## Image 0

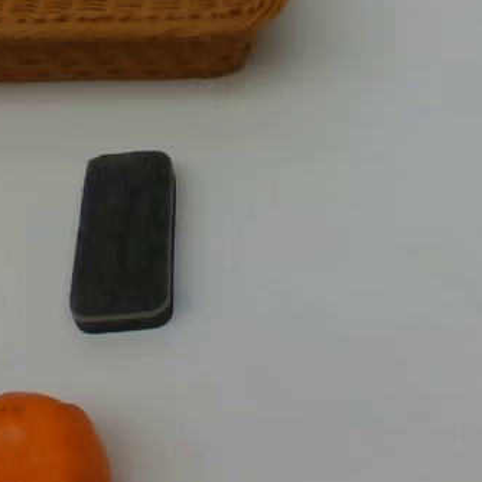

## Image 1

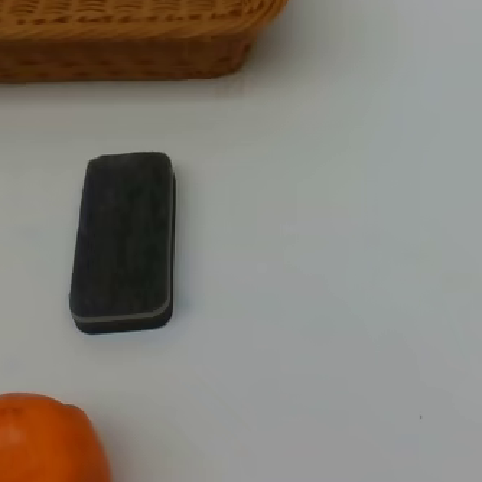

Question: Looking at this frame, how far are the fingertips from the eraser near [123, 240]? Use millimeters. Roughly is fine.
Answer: About 338 millimeters.

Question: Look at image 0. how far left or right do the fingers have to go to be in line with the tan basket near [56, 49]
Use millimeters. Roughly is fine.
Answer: 110 millimeters left, approximately.

